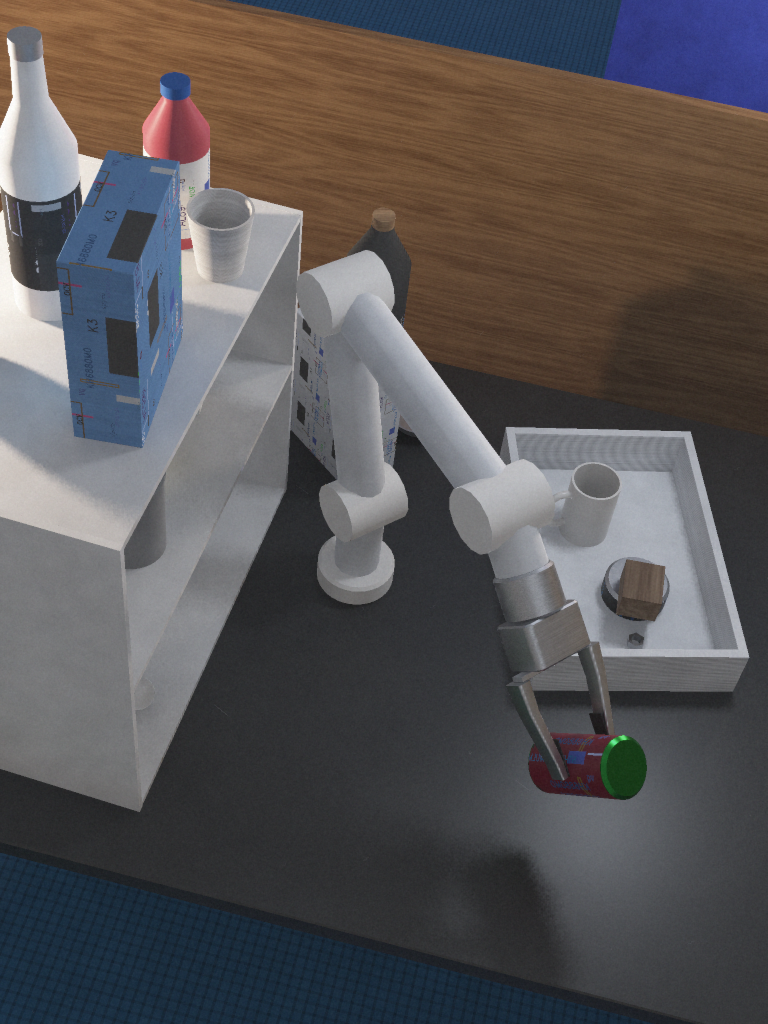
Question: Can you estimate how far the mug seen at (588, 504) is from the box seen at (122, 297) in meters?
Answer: 0.84

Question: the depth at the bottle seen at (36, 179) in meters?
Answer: 1.35

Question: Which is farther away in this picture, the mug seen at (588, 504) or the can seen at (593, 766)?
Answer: mug

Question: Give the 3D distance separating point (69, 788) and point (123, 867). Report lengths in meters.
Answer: 0.12

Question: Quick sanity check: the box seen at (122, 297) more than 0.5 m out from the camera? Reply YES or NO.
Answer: YES

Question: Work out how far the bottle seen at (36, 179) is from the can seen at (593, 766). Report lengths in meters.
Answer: 0.80

